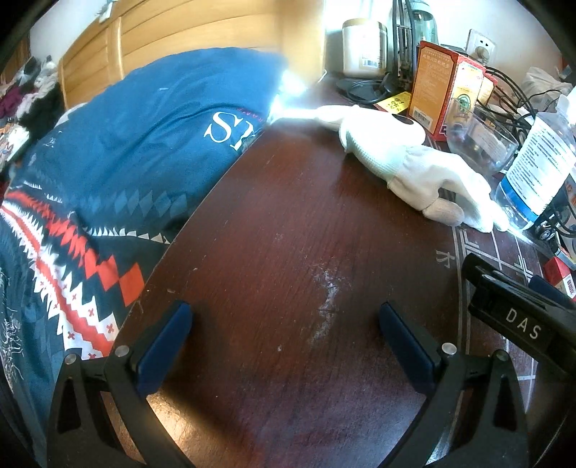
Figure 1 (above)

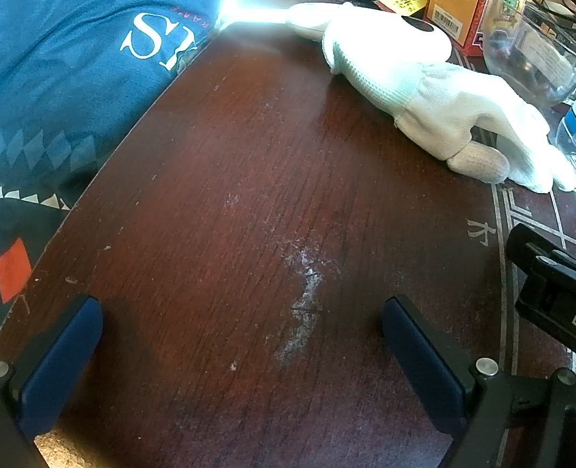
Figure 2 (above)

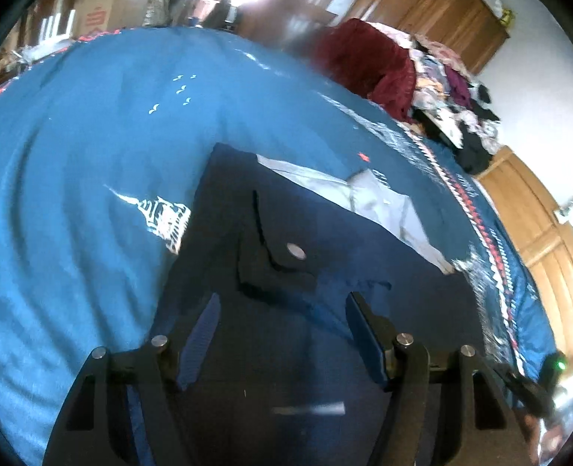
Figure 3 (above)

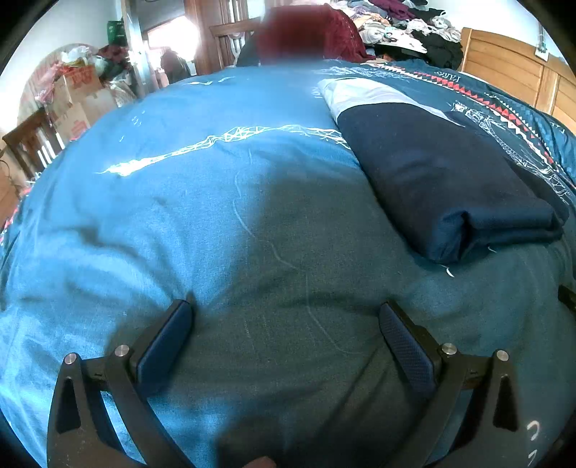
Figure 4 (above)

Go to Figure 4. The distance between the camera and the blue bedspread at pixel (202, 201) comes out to one hundred forty-four millimetres.
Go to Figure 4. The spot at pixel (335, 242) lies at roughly one hundred twenty-one millimetres from the camera.
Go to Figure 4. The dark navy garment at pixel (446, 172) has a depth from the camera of one hundred fourteen millimetres.
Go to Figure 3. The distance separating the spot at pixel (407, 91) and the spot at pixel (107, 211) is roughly one thousand five hundred seventy-four millimetres.
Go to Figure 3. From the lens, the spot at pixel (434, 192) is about five hundred seventy-one millimetres away.
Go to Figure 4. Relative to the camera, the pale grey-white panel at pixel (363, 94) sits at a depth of two hundred forty-five millimetres.
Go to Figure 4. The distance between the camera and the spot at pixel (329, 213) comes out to one hundred thirty-six millimetres.
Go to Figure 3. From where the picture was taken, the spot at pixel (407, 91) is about one thousand ninety-five millimetres away.
